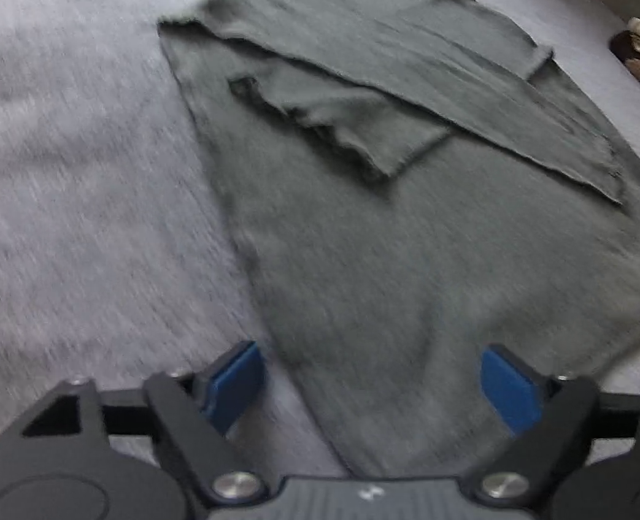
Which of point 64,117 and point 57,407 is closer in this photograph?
point 57,407

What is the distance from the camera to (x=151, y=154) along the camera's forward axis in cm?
18.9

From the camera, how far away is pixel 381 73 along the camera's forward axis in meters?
0.267

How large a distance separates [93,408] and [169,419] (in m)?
0.019

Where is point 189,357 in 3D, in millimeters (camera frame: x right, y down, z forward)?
(-43, 32, 145)

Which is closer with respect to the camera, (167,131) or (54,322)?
(54,322)

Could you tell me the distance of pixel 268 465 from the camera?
133 mm

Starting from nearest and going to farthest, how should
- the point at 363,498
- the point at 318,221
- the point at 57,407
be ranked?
the point at 363,498 < the point at 57,407 < the point at 318,221

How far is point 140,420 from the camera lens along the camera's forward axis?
0.302ft

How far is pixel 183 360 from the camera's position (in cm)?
14.4

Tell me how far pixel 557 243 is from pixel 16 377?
10.29 inches

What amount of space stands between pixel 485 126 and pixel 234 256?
19.2 cm

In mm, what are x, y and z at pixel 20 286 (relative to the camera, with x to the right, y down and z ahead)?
(-107, 10, 137)

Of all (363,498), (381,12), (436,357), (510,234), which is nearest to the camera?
(363,498)

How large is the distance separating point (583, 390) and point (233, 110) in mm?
192

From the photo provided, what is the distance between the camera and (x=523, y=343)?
18.7 centimetres

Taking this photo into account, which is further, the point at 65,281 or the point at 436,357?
the point at 436,357

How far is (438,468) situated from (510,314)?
0.083m

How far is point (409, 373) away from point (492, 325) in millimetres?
49

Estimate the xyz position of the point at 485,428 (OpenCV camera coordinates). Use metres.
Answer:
(0.061, 0.065, 0.158)

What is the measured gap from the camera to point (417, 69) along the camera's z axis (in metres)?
0.286

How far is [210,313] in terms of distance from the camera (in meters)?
0.156

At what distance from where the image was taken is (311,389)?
0.150 m
